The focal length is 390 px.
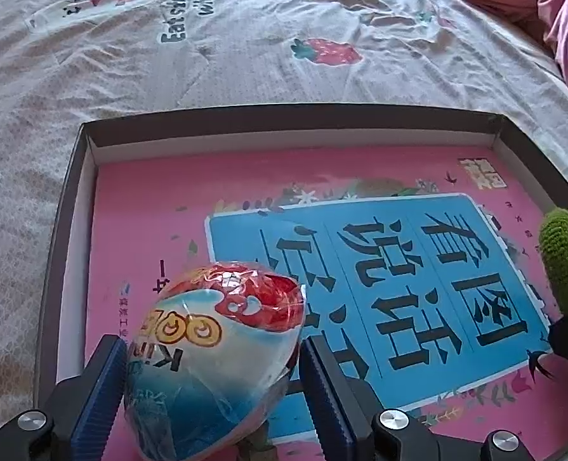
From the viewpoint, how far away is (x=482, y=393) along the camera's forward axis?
148 mm

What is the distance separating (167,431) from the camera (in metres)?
0.09

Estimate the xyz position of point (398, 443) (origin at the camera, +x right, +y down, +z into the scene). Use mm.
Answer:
(25, 42, 69)

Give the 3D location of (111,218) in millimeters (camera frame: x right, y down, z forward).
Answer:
(-86, -6, 183)

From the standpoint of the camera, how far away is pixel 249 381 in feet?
0.32

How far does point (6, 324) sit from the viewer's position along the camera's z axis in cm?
13.6

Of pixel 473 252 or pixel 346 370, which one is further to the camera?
pixel 473 252

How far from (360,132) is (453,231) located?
85 mm

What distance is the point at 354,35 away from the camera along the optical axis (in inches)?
15.48

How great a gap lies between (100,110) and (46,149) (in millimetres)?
55

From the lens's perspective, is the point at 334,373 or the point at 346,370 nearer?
the point at 334,373

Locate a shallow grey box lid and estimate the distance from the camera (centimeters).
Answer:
(61, 246), 14.0 centimeters

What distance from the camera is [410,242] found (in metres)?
0.20

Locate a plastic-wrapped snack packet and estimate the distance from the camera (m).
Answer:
(213, 366), 0.096 m

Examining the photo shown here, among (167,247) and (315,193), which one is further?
(315,193)

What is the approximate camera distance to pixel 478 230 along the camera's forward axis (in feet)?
0.71

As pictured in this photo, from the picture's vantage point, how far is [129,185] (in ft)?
0.65

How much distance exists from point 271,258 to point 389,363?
0.236 ft

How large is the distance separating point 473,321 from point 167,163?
0.18 metres
